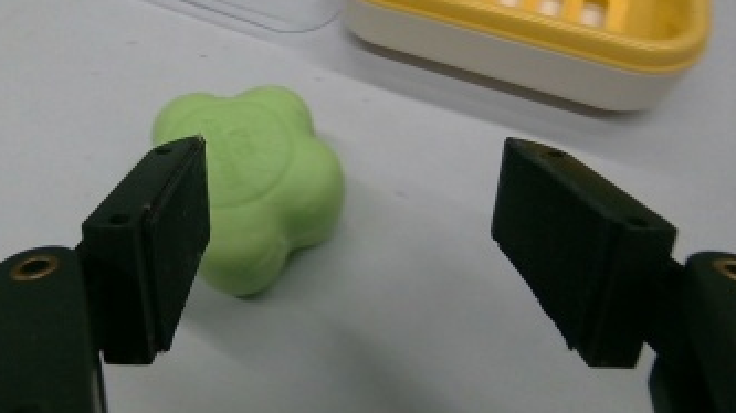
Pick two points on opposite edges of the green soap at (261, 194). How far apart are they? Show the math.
Physical size ≈ 5.4 cm
Opposite edges: (227, 97), (285, 261)
Apparent size = √((285 − 227)² + (261 − 97)²) = 174 px
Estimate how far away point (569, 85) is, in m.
0.171
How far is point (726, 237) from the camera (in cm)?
15.1
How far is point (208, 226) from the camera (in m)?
0.121
